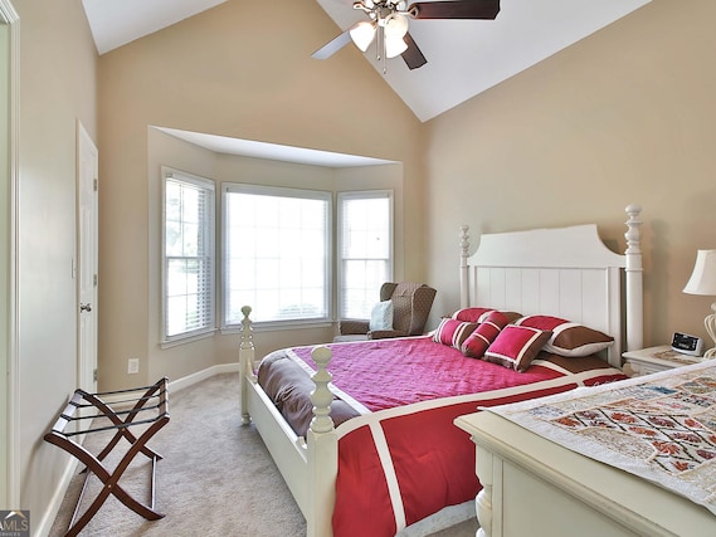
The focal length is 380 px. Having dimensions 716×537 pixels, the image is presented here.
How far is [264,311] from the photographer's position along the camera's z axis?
445 centimetres

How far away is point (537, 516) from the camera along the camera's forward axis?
84 cm

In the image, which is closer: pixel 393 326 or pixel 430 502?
pixel 430 502

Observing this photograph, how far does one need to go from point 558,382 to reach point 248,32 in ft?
13.0

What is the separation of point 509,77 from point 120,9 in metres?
3.22

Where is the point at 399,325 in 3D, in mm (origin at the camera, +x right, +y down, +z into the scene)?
(434, 594, 4030)

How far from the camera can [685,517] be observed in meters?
0.64

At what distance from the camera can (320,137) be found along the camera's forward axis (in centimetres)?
405

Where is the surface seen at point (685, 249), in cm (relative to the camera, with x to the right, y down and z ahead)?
(201, -12, 239)

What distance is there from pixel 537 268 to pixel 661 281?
0.81 m

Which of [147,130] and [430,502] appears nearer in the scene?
[430,502]

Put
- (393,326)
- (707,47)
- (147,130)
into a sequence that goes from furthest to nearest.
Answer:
(393,326), (147,130), (707,47)

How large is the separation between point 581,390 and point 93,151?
3.47 meters

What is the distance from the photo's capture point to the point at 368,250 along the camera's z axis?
4686mm

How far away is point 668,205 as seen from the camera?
2.47m

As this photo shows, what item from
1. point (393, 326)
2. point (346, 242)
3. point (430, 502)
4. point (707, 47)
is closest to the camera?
point (430, 502)

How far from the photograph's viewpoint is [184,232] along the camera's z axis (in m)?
3.79

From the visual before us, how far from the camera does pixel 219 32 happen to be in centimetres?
357

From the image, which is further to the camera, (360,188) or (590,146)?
(360,188)

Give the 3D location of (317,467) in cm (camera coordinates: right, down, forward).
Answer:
(-16, 78, 151)

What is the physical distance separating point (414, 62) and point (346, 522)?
2.87 m

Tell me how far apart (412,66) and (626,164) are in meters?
1.66

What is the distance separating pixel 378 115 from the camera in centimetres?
438
